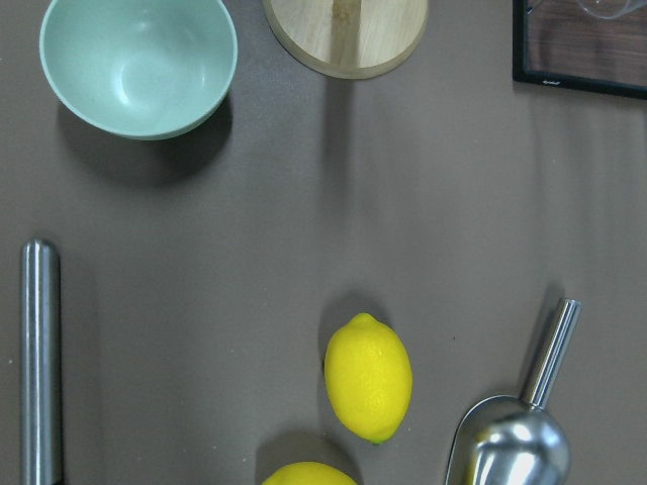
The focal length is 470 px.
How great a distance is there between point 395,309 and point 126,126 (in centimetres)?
25.9

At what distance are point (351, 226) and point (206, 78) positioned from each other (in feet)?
0.548

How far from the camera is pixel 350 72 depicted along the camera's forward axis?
40.8 centimetres

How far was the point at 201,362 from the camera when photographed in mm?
365

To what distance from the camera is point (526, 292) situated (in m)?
0.414

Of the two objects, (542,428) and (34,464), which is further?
(542,428)

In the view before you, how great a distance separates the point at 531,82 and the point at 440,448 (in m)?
0.339

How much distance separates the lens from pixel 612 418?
412mm

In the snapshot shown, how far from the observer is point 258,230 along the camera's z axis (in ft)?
1.260

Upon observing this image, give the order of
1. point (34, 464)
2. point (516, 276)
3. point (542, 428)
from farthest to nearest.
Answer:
point (516, 276) > point (542, 428) > point (34, 464)

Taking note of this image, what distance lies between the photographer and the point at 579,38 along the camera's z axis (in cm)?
45.0

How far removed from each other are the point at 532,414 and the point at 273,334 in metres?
0.220

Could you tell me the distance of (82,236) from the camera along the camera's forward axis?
362mm

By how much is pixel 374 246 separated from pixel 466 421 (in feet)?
0.539

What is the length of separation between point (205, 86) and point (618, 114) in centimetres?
38.8

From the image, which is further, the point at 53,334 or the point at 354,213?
the point at 354,213

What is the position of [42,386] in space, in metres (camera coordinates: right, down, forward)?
(-0.198, 0.103, 0.328)

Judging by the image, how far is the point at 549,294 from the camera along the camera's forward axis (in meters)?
0.418

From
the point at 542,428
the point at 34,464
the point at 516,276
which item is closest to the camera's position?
the point at 34,464

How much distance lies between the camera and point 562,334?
39.0 cm

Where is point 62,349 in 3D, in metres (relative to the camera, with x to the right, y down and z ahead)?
(-0.197, 0.081, 0.351)

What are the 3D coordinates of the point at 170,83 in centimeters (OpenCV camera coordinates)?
(-12.6, -12.9, 38.2)

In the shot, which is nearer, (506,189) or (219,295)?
(219,295)
